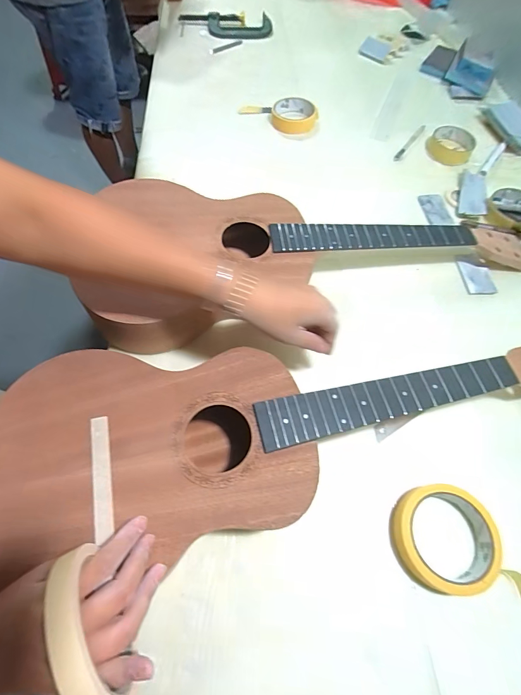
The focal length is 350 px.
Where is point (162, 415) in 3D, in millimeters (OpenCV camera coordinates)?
(-95, 65, 340)

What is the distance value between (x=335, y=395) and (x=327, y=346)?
60mm

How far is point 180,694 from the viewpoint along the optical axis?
310mm

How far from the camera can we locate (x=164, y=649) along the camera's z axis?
0.32m

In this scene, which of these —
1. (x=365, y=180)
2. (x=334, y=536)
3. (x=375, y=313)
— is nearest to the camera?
(x=334, y=536)

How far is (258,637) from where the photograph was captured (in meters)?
0.34

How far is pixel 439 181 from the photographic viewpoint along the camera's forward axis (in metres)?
0.63

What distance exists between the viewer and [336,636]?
1.142 ft

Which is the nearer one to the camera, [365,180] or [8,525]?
[8,525]

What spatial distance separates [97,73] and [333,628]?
138.0 cm

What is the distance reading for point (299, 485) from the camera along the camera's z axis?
32.4 centimetres

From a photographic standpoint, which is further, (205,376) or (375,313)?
(375,313)

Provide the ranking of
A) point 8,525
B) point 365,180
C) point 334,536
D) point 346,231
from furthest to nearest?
point 365,180, point 346,231, point 334,536, point 8,525

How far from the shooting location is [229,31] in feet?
2.81

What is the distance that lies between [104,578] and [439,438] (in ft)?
1.23

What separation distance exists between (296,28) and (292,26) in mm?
12

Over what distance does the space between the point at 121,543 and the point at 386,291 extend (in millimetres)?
452

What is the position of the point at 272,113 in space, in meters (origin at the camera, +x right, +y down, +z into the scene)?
(0.023, -0.459, 0.685)

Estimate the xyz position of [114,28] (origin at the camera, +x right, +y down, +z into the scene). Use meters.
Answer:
(-0.468, -1.023, 1.110)

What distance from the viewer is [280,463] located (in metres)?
0.33

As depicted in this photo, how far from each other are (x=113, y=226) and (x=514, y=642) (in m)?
0.52

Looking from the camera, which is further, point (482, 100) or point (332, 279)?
point (482, 100)

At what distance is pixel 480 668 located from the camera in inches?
13.12
